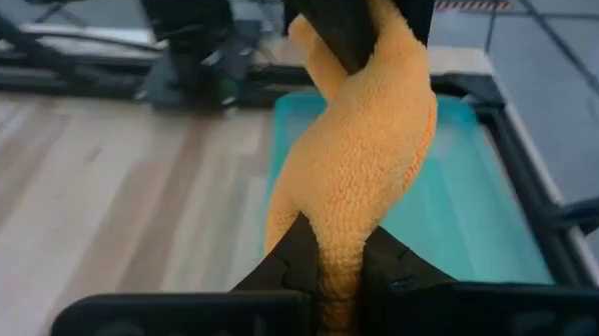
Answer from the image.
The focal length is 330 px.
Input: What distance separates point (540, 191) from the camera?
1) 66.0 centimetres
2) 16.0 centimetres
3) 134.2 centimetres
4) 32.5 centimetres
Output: 4
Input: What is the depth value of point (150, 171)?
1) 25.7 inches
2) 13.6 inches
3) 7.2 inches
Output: 2
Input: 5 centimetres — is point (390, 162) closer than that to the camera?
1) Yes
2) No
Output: 2
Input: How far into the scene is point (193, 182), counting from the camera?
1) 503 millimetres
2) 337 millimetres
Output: 2
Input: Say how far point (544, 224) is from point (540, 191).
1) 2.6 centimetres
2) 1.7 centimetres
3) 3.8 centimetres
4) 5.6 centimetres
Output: 3
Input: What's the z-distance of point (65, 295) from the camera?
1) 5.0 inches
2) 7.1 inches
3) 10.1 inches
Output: 3
